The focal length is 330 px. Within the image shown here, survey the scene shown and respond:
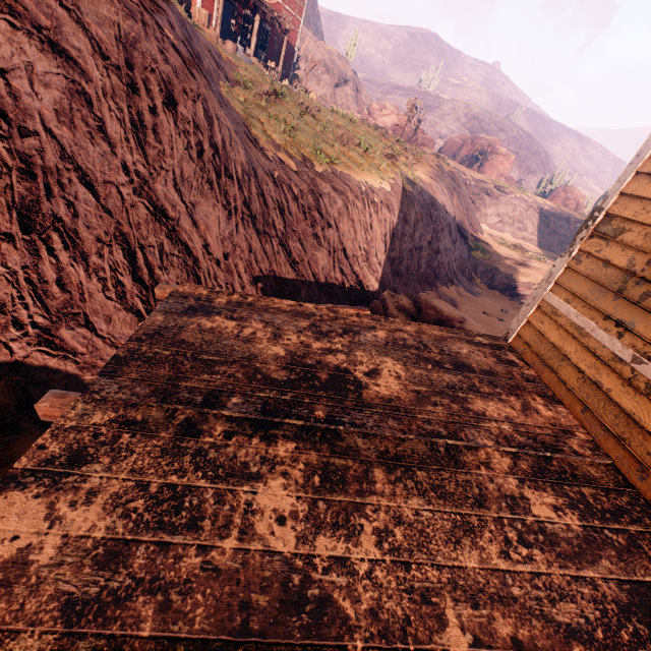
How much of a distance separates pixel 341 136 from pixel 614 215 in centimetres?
1524

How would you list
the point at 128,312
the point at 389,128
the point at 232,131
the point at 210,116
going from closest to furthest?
the point at 128,312
the point at 210,116
the point at 232,131
the point at 389,128

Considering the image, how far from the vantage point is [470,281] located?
2331 cm

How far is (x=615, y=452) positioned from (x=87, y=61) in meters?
11.2

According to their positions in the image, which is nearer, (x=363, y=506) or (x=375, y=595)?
(x=375, y=595)

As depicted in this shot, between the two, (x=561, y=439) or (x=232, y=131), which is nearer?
(x=561, y=439)

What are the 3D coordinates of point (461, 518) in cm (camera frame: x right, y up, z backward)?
(88, -126, -212)

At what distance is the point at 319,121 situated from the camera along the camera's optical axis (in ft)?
58.7

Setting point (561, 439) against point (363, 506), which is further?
point (561, 439)

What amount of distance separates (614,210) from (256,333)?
13.3 ft

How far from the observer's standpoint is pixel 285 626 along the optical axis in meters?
1.49

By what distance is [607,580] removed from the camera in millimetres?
1968

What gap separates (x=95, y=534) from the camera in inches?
64.7

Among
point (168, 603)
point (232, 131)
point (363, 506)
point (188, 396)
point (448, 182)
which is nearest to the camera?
point (168, 603)

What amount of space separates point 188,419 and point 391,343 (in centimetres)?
233

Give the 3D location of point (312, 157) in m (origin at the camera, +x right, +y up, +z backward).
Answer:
(-0.51, 6.72, -13.00)

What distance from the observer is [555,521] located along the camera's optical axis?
2.24 meters

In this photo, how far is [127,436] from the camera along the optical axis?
2.15m

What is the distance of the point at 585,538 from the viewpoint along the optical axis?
2.17 m

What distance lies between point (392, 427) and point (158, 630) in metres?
1.86

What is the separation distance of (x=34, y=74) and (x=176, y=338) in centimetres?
784

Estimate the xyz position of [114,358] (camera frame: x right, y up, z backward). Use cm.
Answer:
(-176, -28, -271)

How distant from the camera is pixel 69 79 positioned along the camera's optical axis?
22.9 feet
